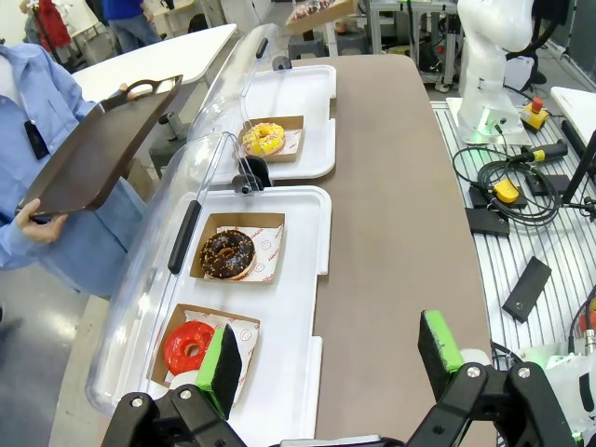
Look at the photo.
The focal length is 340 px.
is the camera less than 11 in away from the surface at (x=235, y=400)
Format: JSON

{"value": false}

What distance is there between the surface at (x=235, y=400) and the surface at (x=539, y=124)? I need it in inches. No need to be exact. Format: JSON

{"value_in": 43}

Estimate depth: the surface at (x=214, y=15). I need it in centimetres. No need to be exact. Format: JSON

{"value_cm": 300}

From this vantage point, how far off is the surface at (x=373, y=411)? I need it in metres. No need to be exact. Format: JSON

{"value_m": 0.39}

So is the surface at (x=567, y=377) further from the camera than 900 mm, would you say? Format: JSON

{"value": false}

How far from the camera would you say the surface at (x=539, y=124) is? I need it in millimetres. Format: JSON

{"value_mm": 818}

